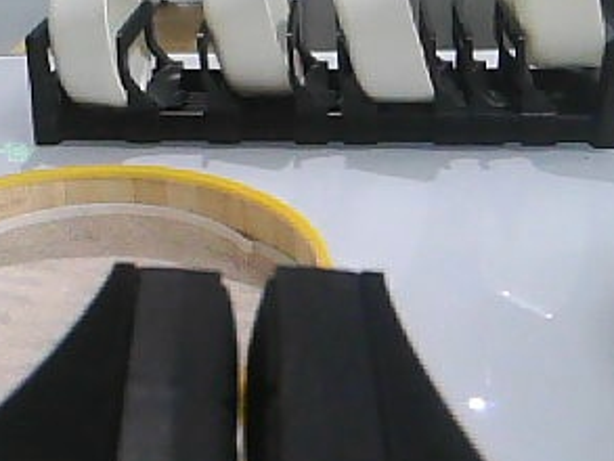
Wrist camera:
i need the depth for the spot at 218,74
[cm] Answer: 77 cm
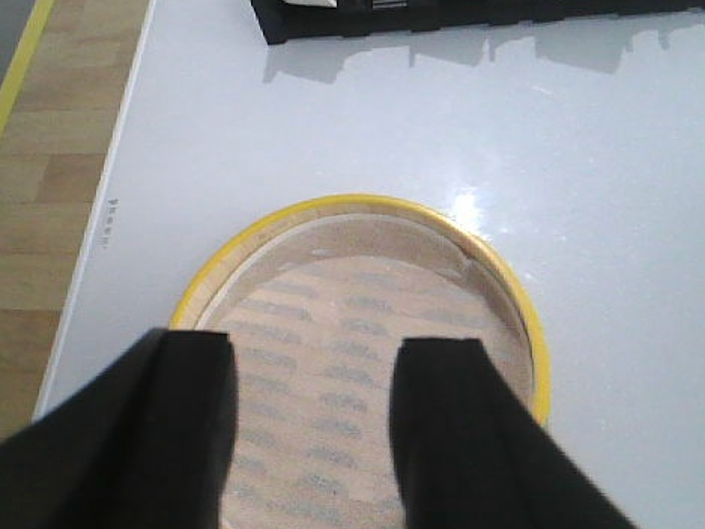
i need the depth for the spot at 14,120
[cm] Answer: 181 cm
